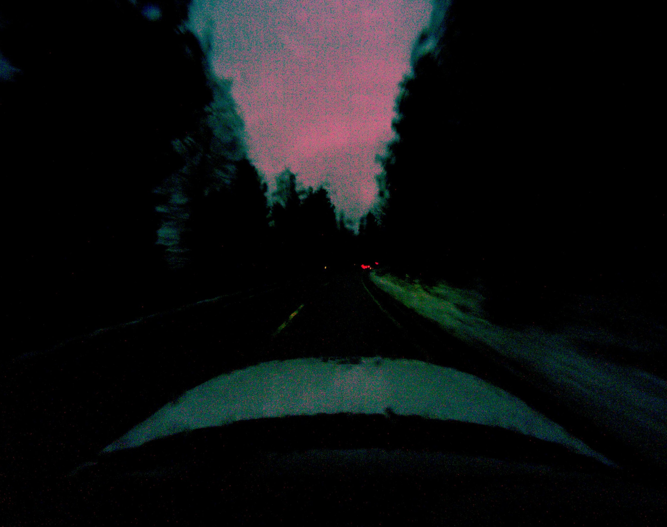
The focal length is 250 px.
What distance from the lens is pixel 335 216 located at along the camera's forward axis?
78.4 m

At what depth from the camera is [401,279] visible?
17.6 metres

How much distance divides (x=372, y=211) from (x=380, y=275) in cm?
1330

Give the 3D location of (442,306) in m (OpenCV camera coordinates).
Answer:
(3.67, 1.55, 8.77)

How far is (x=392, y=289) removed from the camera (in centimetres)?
1421

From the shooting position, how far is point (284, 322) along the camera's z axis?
6.45 metres

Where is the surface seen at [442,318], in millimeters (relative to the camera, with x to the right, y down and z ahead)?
(2839, 1502, 6758)

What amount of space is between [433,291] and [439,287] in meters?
0.36

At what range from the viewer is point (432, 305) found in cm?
882

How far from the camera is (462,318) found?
6658 millimetres

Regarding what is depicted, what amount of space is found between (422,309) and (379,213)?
104 feet

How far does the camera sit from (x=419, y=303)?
9.48 metres

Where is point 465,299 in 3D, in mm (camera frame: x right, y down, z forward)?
(4466, 1294, 8779)

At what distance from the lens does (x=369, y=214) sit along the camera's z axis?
38663 mm

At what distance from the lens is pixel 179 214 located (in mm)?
15936
